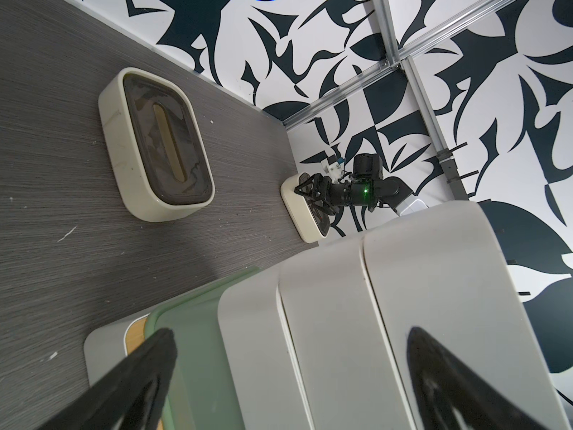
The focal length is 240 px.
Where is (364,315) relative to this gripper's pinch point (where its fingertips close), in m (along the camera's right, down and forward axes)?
(0.043, 0.004, 0.037)

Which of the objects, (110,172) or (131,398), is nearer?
(131,398)

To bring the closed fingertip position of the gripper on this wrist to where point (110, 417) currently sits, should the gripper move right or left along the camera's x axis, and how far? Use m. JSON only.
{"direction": "left", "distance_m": 0.046}

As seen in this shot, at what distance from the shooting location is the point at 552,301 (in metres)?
0.623

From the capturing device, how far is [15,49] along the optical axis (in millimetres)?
279

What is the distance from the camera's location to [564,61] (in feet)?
1.954

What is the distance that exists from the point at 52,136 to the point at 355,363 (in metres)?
0.392

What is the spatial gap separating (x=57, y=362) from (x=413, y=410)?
31.8 cm

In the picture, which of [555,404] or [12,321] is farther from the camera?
[12,321]

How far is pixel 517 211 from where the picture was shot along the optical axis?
0.653 meters

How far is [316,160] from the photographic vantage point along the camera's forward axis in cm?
93.8

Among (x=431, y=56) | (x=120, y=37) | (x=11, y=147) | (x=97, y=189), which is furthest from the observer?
(x=431, y=56)

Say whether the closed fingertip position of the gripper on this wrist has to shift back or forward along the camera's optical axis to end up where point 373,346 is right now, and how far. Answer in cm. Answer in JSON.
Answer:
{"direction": "forward", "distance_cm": 3.5}

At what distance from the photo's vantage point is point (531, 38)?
62.4 cm

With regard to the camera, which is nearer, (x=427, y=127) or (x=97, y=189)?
(x=97, y=189)

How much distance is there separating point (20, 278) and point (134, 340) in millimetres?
132

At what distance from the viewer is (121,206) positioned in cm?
33.2

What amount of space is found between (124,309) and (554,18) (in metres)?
1.106

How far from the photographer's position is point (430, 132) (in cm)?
72.8

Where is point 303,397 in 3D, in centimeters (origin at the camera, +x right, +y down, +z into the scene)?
(1.1, 10.5, 15.2)

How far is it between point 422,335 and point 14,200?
1.205 feet

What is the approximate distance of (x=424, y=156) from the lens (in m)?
0.754

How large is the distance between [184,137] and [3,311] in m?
0.272

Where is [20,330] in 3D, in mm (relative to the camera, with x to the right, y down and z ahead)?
(-249, 101, 227)

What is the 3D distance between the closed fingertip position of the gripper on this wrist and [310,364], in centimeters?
6.8

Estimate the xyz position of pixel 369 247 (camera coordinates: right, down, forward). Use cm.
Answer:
(4.8, 1.7, 13.9)

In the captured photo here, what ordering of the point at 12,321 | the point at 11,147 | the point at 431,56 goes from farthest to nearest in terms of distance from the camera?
the point at 431,56 → the point at 11,147 → the point at 12,321
